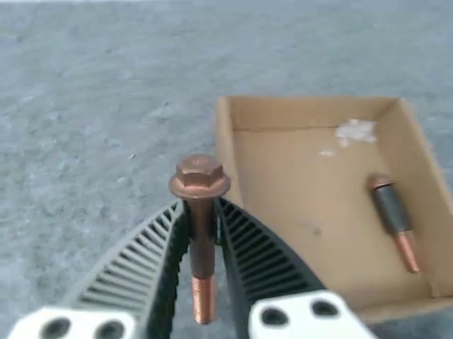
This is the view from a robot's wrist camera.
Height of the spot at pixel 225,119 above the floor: 0.045 m
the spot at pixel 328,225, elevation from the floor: 0.000 m
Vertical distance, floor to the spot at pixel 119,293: 0.135 m
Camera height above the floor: 0.223 m
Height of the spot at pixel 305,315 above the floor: 0.148 m
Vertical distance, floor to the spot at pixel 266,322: 0.143 m
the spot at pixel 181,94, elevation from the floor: 0.000 m
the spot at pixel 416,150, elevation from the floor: 0.034 m
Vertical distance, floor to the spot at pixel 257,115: 0.023 m
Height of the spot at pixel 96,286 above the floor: 0.134 m
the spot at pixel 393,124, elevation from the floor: 0.027 m
